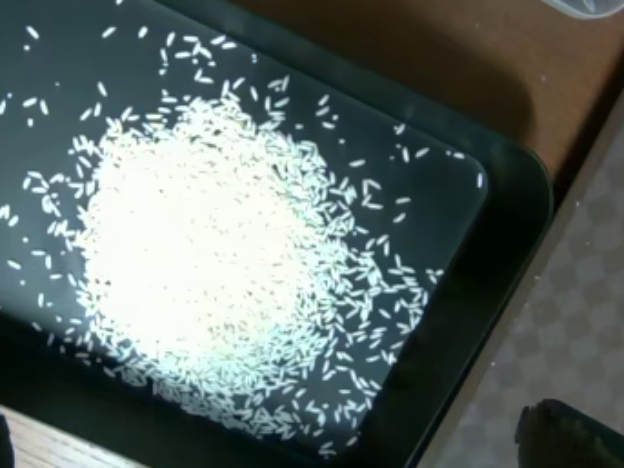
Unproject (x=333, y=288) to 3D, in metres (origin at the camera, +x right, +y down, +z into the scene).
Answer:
(0.009, 0.025, 0.275)

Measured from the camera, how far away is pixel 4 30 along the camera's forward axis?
0.238m

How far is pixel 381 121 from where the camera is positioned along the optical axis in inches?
10.24

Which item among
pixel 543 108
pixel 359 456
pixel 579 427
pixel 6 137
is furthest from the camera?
pixel 359 456

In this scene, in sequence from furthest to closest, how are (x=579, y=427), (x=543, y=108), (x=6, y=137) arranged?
1. (x=543, y=108)
2. (x=6, y=137)
3. (x=579, y=427)

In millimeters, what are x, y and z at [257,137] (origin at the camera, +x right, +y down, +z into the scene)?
(-24, -42, 257)

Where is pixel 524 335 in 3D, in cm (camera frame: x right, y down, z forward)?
(9.9, 4.8, 28.8)

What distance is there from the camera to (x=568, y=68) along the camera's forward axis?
265 millimetres

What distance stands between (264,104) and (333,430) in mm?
160

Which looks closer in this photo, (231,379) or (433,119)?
(433,119)

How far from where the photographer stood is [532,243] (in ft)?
0.786

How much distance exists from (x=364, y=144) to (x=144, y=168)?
3.83 inches

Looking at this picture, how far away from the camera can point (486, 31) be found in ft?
0.848

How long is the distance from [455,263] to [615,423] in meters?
0.117

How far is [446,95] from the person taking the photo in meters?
0.264

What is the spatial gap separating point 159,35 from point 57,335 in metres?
0.146

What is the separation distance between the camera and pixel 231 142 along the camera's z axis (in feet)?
0.840

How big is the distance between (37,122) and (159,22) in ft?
0.226

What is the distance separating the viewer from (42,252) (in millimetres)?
260

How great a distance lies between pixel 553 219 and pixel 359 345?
0.344 ft

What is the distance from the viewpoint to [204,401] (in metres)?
0.283

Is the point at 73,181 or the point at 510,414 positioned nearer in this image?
the point at 73,181

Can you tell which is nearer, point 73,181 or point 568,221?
point 73,181
